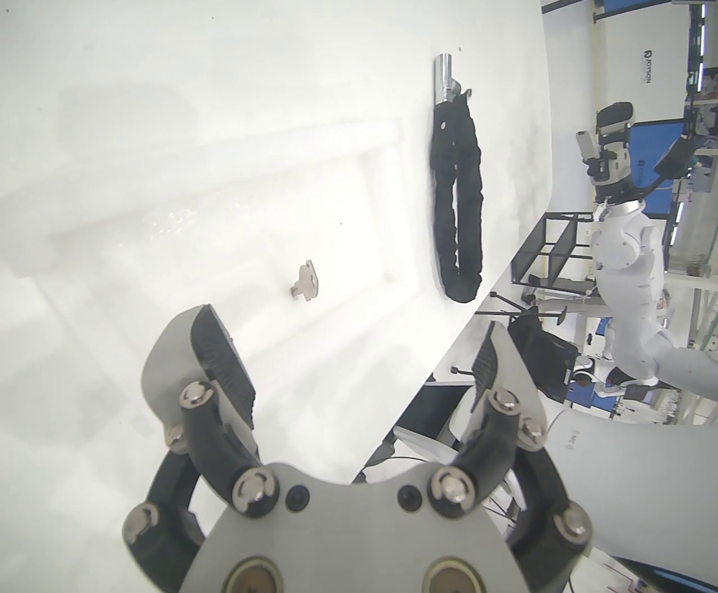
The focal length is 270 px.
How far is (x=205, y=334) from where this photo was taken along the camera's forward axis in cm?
10.0

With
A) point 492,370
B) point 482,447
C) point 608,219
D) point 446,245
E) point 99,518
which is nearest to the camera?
point 482,447

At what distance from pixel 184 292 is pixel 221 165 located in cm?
8.3

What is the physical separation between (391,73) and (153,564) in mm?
359

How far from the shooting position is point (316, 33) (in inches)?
7.71

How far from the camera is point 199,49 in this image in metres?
0.153

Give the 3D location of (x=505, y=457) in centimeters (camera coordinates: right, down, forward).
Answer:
(4.0, 3.9, 6.9)

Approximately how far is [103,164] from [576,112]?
14.980 ft

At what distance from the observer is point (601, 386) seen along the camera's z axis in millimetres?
2865

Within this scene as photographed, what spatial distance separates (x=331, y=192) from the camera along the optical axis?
22.3 centimetres

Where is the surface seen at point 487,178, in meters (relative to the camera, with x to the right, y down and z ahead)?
(0.210, -0.207, 0.416)

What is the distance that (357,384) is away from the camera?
1.031 feet

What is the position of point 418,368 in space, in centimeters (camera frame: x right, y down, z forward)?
(9.5, 8.8, 40.0)

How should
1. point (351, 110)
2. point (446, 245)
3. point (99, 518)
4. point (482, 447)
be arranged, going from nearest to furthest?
point (482, 447), point (99, 518), point (351, 110), point (446, 245)

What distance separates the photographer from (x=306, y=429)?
0.897 feet

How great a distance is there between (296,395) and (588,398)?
4843mm

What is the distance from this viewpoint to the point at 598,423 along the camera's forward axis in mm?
456

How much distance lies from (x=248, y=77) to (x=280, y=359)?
0.202 meters

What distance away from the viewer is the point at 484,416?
81 mm

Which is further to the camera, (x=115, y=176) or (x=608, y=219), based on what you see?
(x=608, y=219)

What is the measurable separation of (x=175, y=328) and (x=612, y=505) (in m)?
0.596

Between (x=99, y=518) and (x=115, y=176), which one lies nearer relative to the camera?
(x=115, y=176)

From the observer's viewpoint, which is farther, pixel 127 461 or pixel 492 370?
pixel 127 461
